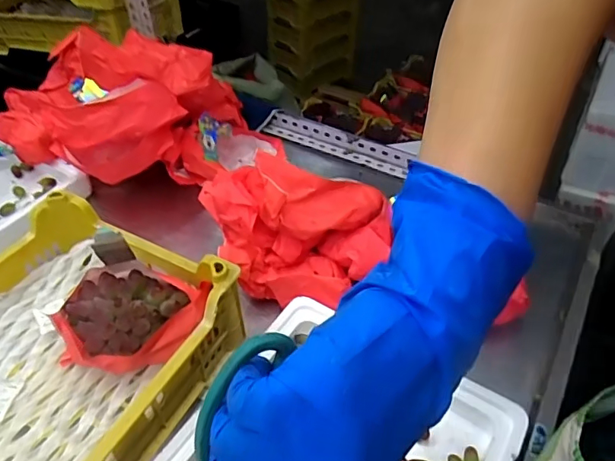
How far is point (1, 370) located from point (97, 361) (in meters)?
0.14

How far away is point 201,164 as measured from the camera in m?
0.79

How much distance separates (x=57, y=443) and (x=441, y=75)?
0.52 metres

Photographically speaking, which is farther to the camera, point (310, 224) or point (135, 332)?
point (310, 224)

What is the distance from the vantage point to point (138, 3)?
858 mm

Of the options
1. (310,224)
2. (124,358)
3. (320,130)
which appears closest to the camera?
(124,358)

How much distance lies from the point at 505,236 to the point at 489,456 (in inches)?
16.09

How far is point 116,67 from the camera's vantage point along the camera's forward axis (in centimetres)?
71.4

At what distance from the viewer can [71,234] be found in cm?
63.9

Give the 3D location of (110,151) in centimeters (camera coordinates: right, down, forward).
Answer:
(-31.7, -12.7, 77.3)

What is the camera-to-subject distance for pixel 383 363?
16.1 centimetres

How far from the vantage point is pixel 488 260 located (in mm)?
179

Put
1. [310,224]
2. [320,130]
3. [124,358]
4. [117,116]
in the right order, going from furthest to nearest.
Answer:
[320,130]
[117,116]
[310,224]
[124,358]

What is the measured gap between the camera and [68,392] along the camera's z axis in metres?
0.54

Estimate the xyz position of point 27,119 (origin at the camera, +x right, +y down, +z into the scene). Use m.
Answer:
(-0.451, -0.179, 0.769)

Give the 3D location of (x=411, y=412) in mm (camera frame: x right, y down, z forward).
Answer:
(37, 65, 174)

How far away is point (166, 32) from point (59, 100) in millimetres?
304

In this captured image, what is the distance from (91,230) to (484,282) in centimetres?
57.4

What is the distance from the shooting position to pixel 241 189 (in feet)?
2.06

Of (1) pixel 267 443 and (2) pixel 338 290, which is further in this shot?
(2) pixel 338 290

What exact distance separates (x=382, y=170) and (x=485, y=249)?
2.181 ft

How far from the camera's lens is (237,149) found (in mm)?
844

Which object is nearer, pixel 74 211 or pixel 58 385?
pixel 58 385
